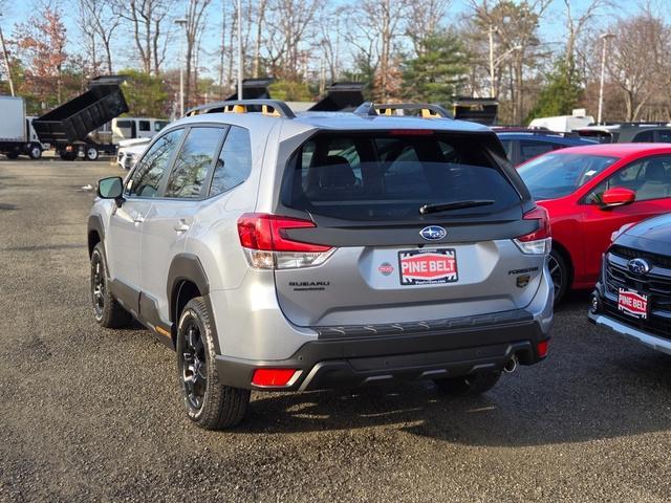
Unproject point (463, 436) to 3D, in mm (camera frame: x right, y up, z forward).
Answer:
(726, -1046, 3990)

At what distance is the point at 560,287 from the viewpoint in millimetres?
6785

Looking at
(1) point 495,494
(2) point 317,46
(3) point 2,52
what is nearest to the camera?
(1) point 495,494

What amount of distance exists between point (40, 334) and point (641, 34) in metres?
49.8

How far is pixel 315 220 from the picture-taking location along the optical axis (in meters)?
3.29

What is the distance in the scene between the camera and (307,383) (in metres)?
3.34

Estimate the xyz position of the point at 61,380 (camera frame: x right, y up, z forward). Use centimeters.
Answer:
(-185, -87, 476)

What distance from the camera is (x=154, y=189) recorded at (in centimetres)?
480

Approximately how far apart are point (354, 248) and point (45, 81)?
57451 mm

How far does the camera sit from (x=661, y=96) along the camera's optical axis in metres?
47.8

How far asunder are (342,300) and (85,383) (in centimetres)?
230

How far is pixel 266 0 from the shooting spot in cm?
6294

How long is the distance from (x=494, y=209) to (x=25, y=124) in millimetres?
38451

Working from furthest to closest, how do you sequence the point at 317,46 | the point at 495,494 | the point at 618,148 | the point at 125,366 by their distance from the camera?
1. the point at 317,46
2. the point at 618,148
3. the point at 125,366
4. the point at 495,494

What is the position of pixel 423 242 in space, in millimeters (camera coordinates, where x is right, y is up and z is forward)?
(425, 43, 3426)

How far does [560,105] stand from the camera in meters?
52.9

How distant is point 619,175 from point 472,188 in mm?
3901

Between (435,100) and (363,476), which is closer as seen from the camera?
(363,476)

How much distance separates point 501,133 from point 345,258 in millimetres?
8421

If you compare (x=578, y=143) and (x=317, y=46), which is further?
(x=317, y=46)

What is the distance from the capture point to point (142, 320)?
481 cm

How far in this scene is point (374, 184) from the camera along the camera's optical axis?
11.8 ft

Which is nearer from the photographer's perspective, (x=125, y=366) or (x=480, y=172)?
(x=480, y=172)
